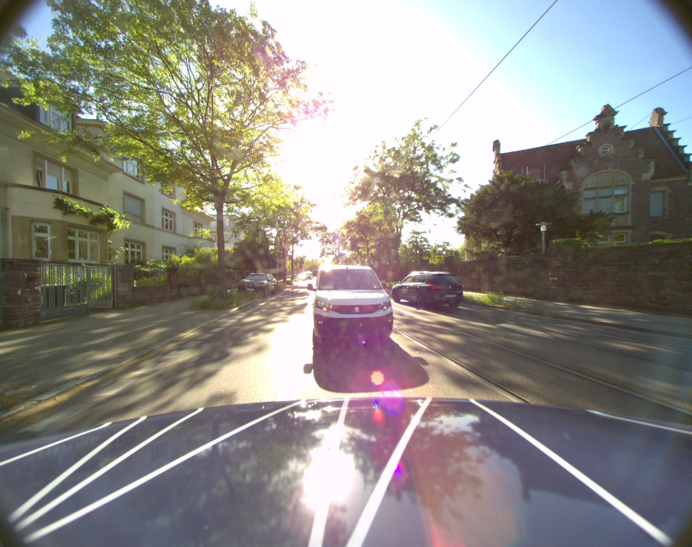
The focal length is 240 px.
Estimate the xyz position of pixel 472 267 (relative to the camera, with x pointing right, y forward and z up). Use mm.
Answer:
(8844, 17199, 595)

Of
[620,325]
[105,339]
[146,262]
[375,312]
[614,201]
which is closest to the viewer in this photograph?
[375,312]

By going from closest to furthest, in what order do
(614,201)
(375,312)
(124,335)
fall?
(375,312) < (124,335) < (614,201)

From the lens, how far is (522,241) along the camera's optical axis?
61.4 ft

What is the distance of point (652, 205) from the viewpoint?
25.9m

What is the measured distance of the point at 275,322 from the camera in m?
8.66

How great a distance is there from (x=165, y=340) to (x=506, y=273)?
52.7ft

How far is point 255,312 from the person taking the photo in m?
11.0

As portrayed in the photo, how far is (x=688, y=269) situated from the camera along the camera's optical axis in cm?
720

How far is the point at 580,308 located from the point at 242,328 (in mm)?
13024

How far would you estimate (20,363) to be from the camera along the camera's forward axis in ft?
14.5

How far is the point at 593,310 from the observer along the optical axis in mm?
9413

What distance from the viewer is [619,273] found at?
8833 mm

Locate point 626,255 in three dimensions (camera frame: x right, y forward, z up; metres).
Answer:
(9.91, 8.63, 0.73)

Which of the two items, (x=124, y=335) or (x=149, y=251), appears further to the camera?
(x=149, y=251)

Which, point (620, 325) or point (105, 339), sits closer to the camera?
point (105, 339)

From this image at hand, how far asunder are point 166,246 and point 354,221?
2049cm

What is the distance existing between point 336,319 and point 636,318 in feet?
33.5

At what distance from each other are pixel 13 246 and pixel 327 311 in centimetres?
1454

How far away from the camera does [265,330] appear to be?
24.1ft

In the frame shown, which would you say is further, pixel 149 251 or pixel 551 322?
pixel 149 251

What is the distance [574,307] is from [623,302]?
5.33 feet

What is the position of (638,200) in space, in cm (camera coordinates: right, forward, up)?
(2806, 2342, 732)
